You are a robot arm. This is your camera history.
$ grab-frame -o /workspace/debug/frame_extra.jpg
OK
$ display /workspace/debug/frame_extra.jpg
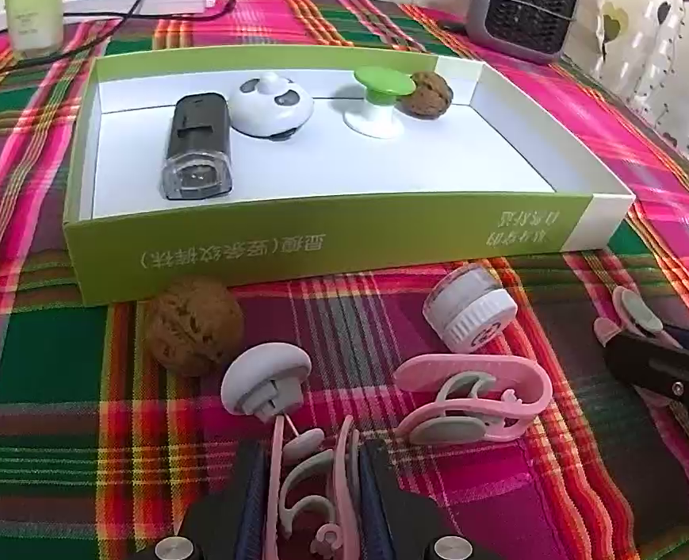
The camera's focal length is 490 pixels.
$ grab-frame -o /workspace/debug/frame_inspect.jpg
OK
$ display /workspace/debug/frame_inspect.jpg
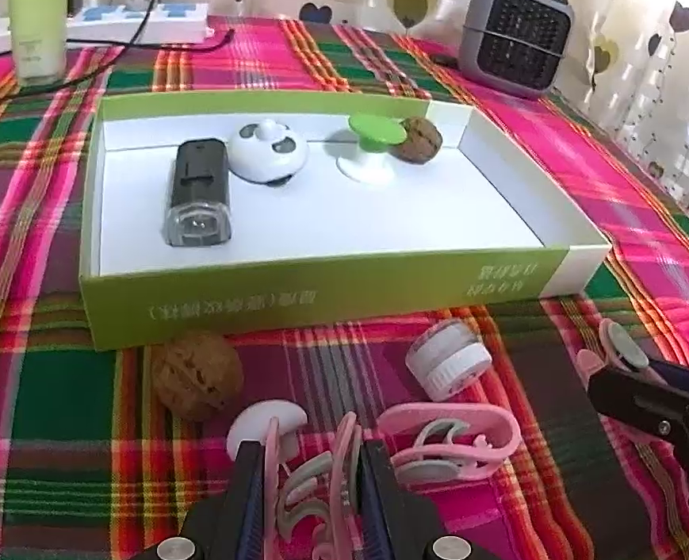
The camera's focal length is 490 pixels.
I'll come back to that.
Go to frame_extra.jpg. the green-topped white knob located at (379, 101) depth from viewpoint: 25 centimetres.
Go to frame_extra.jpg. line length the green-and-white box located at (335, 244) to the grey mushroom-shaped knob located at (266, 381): 6 centimetres.
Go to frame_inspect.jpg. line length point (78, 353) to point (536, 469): 17 centimetres.
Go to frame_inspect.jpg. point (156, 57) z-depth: 37 centimetres.
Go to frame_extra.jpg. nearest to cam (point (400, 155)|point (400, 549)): Point (400, 549).
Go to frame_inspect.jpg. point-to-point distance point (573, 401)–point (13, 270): 25 centimetres.
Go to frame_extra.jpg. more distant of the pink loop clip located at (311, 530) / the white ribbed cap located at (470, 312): The white ribbed cap.
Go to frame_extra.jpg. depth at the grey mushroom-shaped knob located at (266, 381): 12 centimetres.
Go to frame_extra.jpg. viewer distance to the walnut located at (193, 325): 12 centimetres.
